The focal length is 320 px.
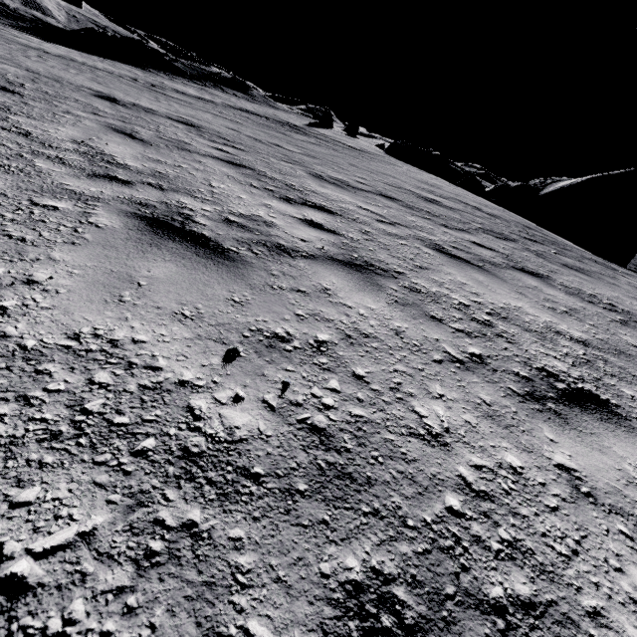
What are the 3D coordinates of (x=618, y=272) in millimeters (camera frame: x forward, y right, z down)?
(9664, 9105, -1404)

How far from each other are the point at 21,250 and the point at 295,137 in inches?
627

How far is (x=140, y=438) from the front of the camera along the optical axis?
1176 millimetres

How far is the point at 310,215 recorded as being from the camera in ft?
14.9

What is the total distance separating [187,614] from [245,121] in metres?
17.7

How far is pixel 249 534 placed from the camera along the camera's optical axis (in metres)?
1.02

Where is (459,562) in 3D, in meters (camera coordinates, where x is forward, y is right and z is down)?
(1.15, 0.51, 0.88)

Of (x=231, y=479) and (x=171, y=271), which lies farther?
(x=171, y=271)

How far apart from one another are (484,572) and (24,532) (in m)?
1.46

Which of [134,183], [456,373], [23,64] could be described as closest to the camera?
[456,373]

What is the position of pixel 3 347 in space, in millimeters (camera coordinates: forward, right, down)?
(1318, -1304, 122)

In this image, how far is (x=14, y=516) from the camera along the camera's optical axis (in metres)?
0.89

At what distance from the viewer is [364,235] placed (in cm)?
454

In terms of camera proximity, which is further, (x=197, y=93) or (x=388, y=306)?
(x=197, y=93)

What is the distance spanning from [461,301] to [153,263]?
2.97m

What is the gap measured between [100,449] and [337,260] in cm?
268

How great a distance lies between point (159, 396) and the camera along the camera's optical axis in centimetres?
135

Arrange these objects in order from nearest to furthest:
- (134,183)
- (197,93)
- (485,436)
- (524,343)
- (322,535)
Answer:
(322,535), (485,436), (524,343), (134,183), (197,93)

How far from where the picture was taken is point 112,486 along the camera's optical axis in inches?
40.2

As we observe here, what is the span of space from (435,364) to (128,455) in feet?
6.06

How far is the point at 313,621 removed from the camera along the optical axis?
2.93 ft

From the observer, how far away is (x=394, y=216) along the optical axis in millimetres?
6484

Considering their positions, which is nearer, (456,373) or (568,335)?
(456,373)
